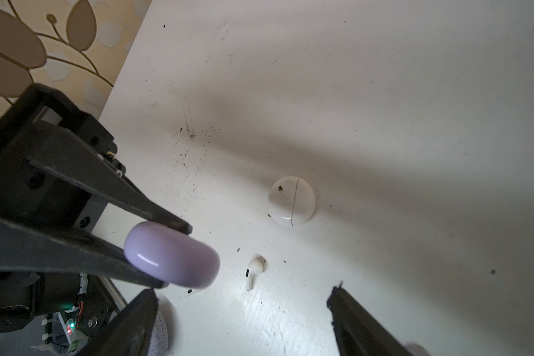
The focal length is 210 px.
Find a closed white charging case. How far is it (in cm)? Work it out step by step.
Pixel: (291, 201)
Edges: (267, 201), (316, 201)
Size in the image = 316 - 267 = 49 px
Physical size ≈ 4.8 cm
Distance from the camera = focal length * physical size / size in the image = 210 * 4.8 / 49 = 20.6 cm
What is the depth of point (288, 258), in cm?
22.0
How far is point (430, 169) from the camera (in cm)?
18.1
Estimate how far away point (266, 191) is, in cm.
25.2
